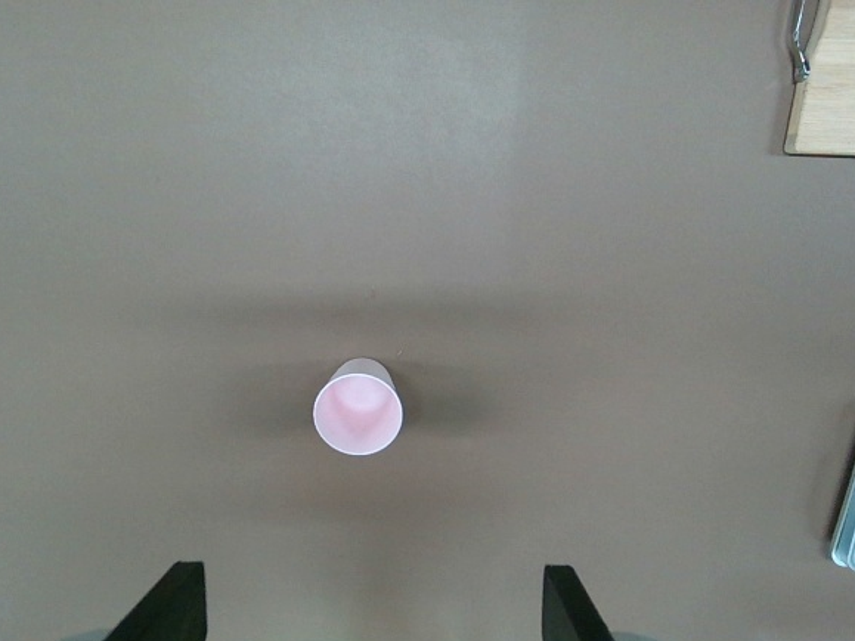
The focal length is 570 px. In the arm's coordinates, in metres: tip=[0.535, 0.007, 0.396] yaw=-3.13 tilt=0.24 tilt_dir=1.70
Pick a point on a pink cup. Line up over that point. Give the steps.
Pink cup: at (358, 406)
Going straight down, the gripper lands at: (389, 291)
Gap right in the image ~ -0.034 m
Gap up in the image ~ -0.113 m
Image right, in the arm's axes = (cos(yaw), sin(yaw)) = (cos(-3.13), sin(-3.13)) = (-1.000, -0.012)
Image up, in the arm's axes = (-sin(yaw), cos(yaw)) = (0.012, -1.000)
Move = gap right * image right + gap up * image up = -0.034 * (-1.000, -0.012) + (-0.113) * (0.012, -1.000) = (0.033, 0.113) m
New position = tip + move = (0.535, 0.007) + (0.033, 0.113) = (0.568, 0.120) m
Length of the move = sqrt(0.033**2 + 0.113**2) = 0.118 m
Lined up before moving (within 0.02 m)? 0.118 >= 0.02, so no
